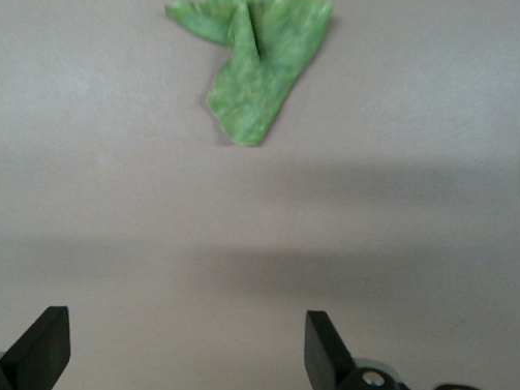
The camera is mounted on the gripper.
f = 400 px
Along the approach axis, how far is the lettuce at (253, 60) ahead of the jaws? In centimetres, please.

14

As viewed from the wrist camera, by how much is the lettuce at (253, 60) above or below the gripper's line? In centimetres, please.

up: 14

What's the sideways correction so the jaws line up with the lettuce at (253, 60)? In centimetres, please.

right: 4

